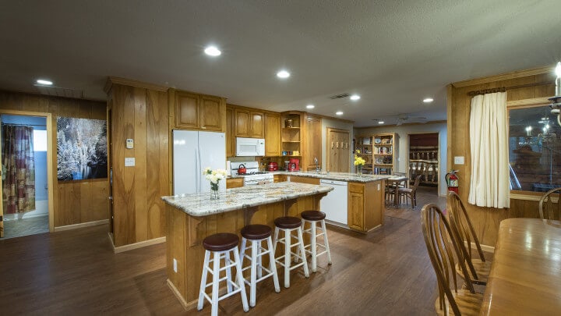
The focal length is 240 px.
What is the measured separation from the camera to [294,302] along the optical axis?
2.11 meters

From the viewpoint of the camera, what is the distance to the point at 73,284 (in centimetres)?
240

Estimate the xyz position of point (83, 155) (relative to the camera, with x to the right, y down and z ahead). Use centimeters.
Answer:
(-363, -4, 435)

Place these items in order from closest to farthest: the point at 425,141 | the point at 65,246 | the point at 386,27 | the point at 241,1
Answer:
the point at 241,1
the point at 386,27
the point at 65,246
the point at 425,141

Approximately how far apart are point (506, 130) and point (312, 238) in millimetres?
2875

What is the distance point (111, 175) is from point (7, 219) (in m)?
3.44

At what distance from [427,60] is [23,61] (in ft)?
14.5

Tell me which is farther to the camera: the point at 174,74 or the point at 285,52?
the point at 174,74

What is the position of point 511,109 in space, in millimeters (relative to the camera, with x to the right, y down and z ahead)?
(3029, -633, 3092)

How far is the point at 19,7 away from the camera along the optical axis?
1644mm

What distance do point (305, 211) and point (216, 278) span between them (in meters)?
1.38

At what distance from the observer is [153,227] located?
355cm

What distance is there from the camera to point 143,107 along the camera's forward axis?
11.3ft

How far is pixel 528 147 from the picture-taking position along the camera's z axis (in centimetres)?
312

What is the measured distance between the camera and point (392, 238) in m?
3.66

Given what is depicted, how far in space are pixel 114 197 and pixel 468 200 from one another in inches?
194

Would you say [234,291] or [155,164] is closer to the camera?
[234,291]

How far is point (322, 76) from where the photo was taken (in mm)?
3150

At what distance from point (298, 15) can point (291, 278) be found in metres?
2.46

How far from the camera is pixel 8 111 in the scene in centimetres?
371

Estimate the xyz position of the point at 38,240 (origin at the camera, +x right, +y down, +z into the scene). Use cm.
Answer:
(-371, 127, 362)

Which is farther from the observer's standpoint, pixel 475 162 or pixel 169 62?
pixel 475 162

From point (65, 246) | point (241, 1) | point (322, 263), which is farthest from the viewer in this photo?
point (65, 246)
